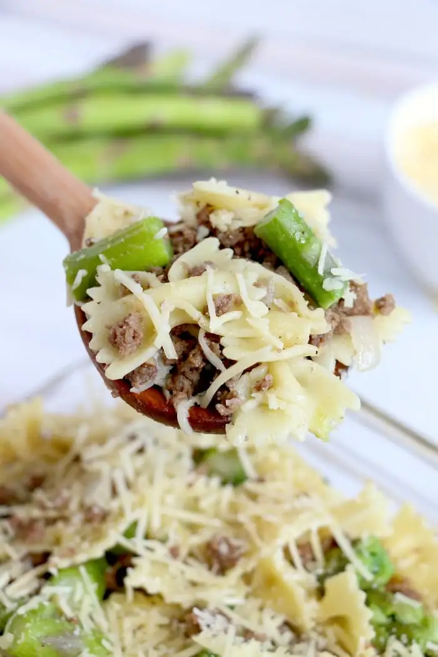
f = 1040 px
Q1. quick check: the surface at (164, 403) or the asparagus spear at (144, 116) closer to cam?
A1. The surface at (164, 403) is nearer the lens.

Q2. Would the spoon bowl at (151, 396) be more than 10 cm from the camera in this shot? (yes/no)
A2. yes

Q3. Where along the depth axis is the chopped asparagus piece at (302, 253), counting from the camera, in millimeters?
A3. 265 mm from the camera.

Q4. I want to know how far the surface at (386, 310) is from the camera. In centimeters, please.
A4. 27.7 cm, roughly.

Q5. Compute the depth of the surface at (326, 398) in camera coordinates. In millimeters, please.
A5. About 258 mm from the camera.

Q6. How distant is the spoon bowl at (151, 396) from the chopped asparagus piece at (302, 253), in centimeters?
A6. Somewhere around 5.2 cm.

